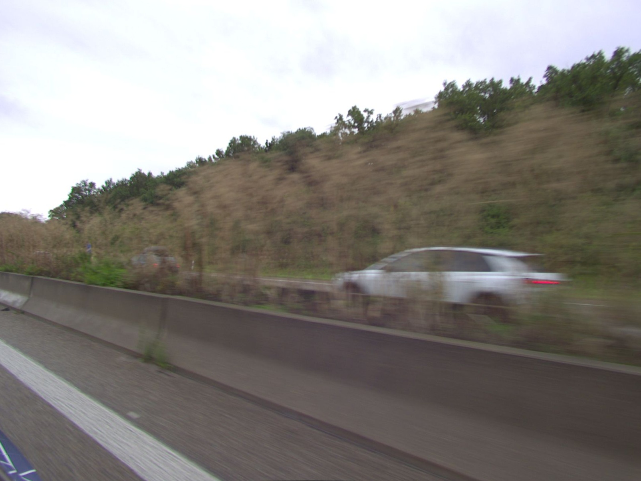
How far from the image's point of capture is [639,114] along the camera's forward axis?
8.98 ft

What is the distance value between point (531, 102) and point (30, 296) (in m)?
10.1

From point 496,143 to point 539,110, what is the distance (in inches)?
14.4

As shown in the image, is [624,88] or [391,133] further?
[391,133]

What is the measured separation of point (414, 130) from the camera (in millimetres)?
3342

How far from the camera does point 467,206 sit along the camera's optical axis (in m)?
3.36

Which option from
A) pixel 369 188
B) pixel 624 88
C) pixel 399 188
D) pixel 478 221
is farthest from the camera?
pixel 369 188

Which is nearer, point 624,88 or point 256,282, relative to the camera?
point 624,88

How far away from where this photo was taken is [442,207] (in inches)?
154

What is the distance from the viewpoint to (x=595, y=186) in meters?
2.45

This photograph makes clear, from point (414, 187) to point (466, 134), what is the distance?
1.96 feet

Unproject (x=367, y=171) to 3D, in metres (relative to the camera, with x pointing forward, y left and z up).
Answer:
(3.90, -0.46, 0.65)

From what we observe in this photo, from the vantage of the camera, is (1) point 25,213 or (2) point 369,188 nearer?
(2) point 369,188

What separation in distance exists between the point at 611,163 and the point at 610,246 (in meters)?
0.51

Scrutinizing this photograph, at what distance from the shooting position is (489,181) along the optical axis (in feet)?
11.0

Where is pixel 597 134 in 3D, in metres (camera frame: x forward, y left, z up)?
(2.49, -1.70, 0.64)

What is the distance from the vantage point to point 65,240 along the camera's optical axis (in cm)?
1000

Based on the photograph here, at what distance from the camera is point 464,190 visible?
3236 mm

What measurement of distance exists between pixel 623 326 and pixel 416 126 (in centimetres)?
200

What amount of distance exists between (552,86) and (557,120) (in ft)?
0.77

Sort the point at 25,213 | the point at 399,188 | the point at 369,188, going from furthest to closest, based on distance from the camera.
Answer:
the point at 25,213, the point at 369,188, the point at 399,188

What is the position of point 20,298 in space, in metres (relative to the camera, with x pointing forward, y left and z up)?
(9.34, 7.11, -1.34)

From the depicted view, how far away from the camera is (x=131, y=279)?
6.75 meters
